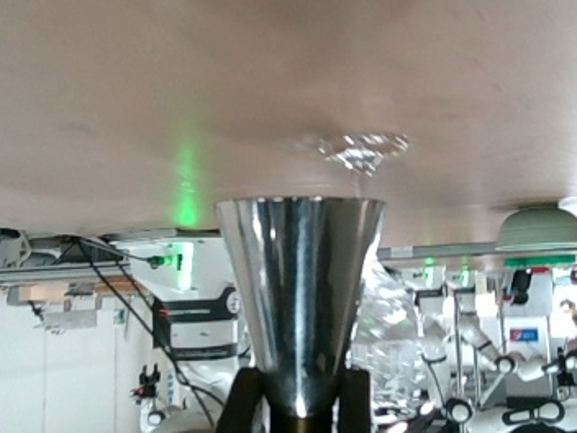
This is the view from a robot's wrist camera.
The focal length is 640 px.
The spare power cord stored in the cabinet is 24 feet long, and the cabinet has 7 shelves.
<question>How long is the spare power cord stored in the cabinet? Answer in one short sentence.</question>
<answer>The spare power cord is 24 feet long.</answer>
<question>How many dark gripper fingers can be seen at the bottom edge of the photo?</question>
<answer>Two fingers</answer>
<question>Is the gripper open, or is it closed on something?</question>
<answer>Closed on something</answer>
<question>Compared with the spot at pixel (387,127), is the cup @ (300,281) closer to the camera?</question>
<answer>Yep</answer>
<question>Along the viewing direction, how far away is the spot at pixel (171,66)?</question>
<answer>~29.9 centimetres</answer>
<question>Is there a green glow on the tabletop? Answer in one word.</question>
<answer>Yes</answer>
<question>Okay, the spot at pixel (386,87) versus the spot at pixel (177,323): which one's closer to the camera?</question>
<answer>The spot at pixel (386,87)</answer>
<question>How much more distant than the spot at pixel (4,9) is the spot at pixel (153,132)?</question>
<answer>~18.5 centimetres</answer>
